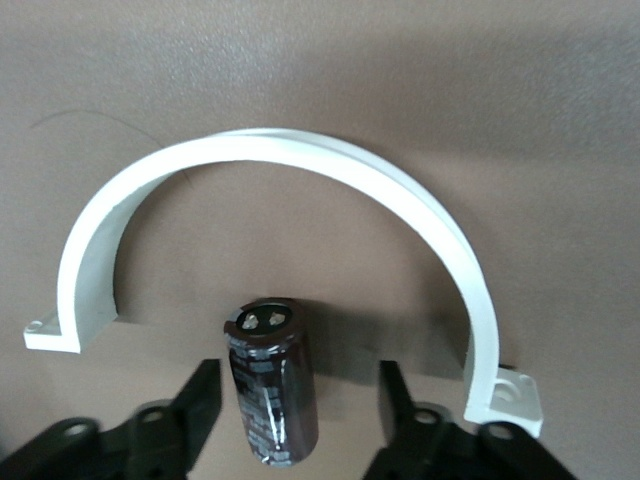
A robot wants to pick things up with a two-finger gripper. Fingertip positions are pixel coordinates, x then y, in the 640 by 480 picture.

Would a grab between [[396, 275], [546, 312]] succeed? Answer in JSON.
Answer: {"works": true}

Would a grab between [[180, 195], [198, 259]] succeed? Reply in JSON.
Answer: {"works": false, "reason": "misses"}

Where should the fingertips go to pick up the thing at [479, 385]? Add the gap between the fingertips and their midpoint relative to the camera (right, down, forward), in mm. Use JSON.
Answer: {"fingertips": [[282, 185], [284, 92]], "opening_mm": 29, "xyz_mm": [-13, -33, 124]}

